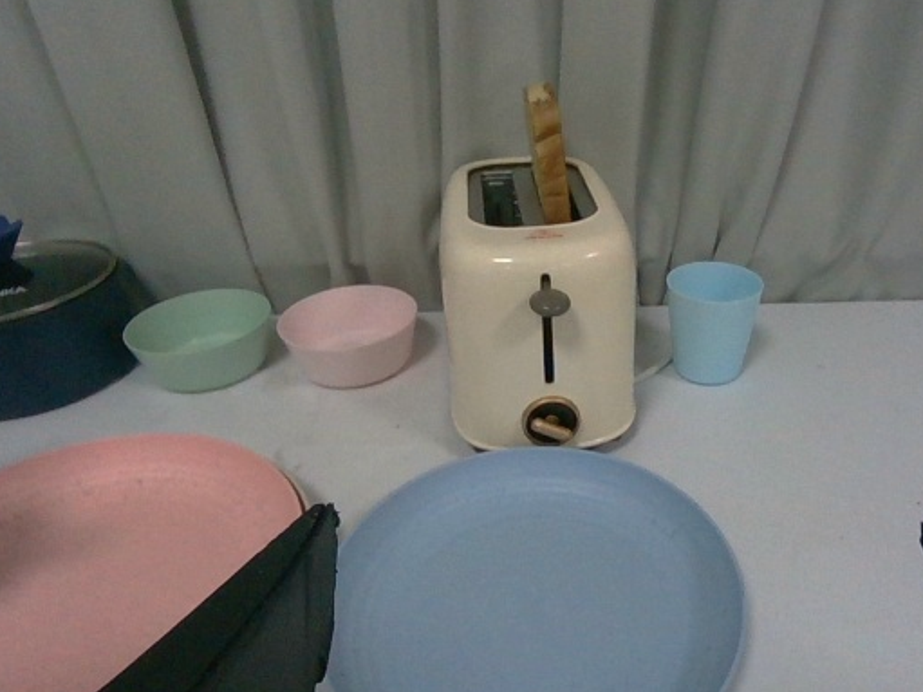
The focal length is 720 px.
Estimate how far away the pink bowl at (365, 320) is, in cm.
60.0
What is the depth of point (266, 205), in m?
0.641
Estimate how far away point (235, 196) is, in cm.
63.9
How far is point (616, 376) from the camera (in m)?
0.490
